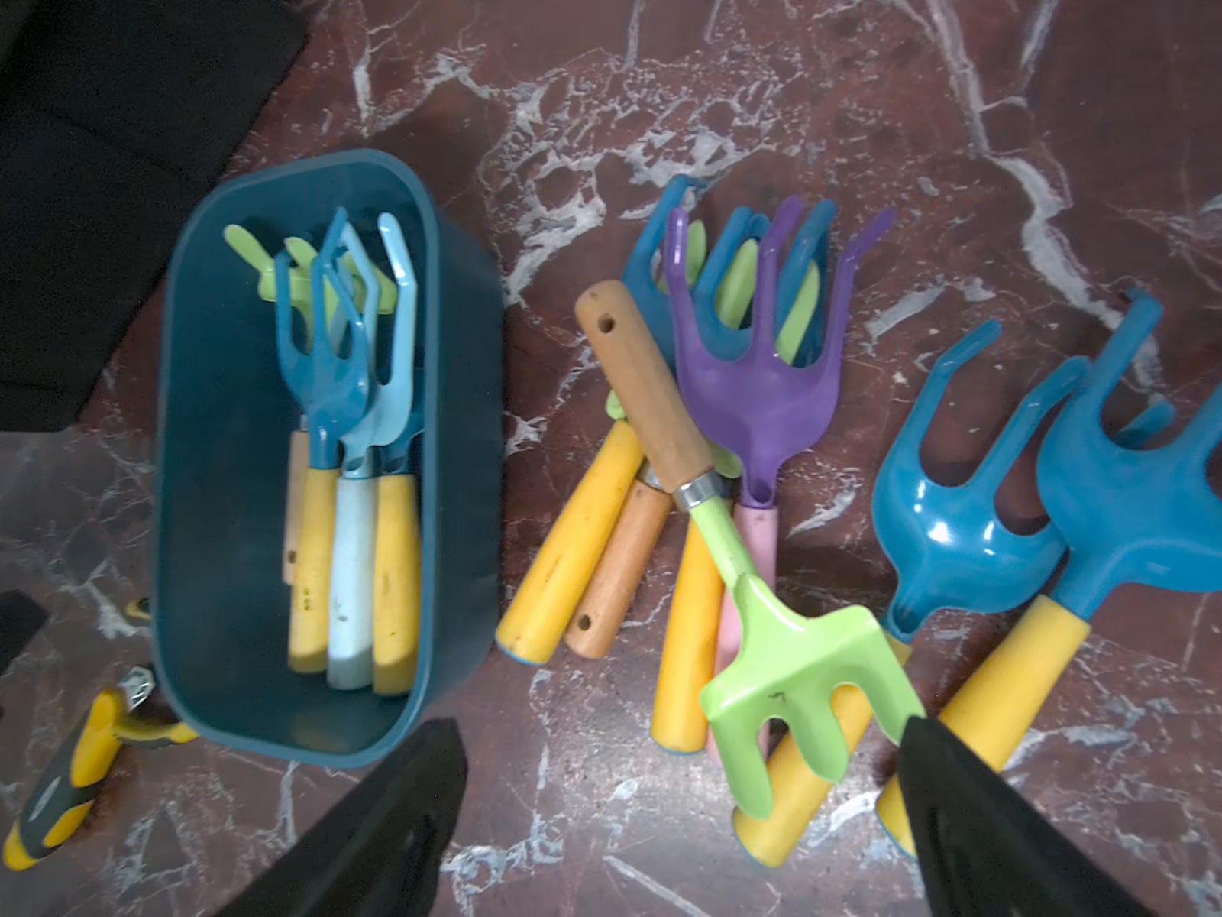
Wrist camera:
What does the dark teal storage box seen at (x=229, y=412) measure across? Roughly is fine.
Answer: 7 inches
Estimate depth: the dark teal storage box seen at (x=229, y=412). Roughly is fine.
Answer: 11 inches
